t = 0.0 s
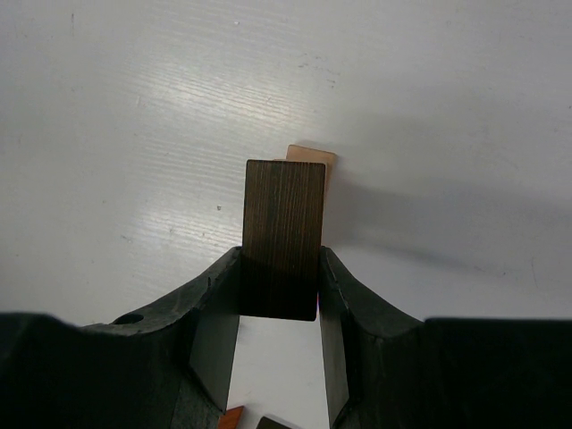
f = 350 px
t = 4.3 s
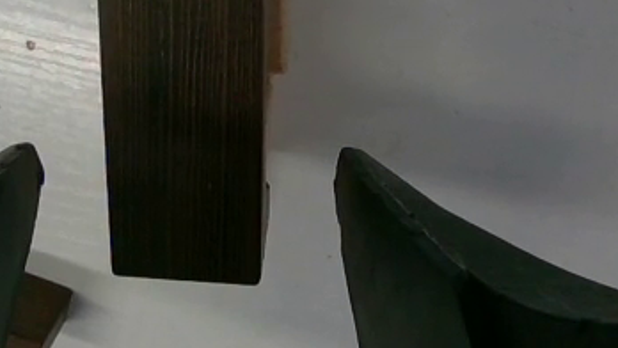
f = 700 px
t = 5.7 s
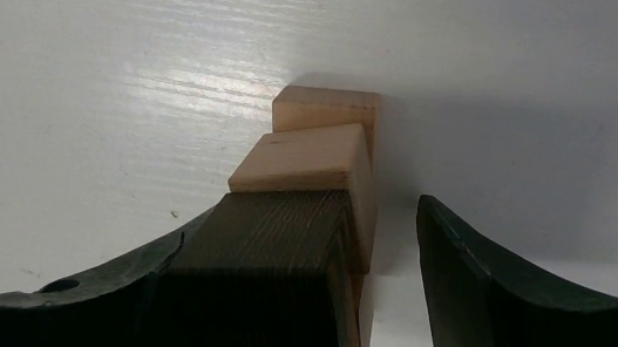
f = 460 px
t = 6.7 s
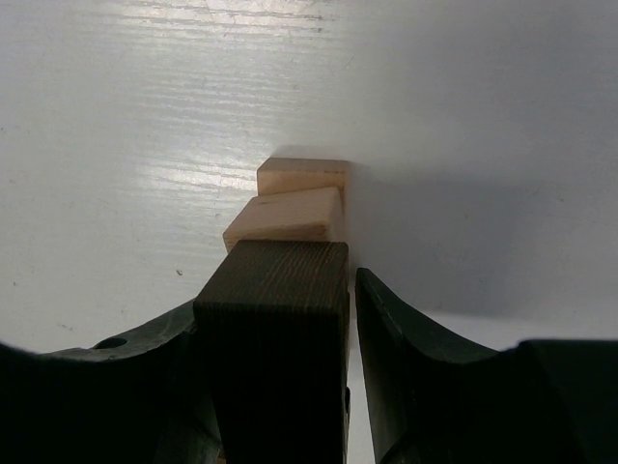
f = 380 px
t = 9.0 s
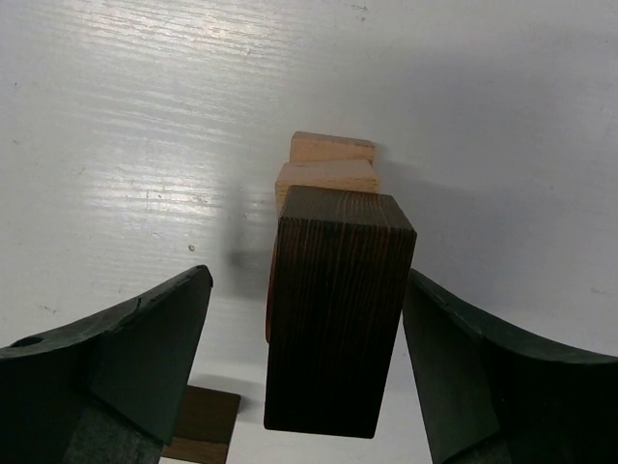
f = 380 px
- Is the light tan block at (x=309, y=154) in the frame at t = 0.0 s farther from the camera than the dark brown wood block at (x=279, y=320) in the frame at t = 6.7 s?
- Yes.
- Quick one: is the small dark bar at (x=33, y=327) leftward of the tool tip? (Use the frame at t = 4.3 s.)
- Yes.
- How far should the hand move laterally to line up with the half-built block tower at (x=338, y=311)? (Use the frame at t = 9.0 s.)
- Right by 1.1 cm.
